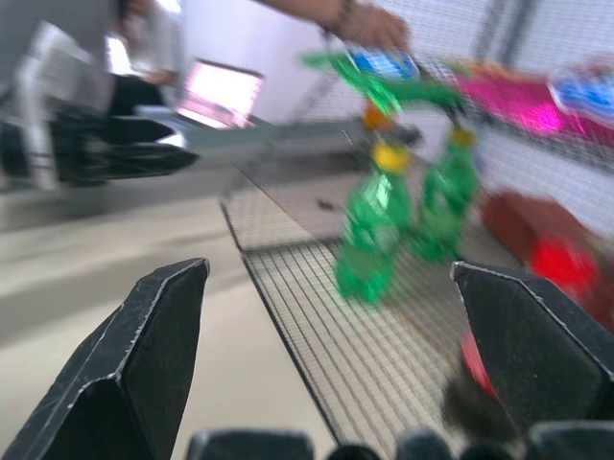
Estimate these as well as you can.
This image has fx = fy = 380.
Q: Jaw opening for the bottle at (378, 215) (cm)? Format: JSON
A: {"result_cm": 5.3}
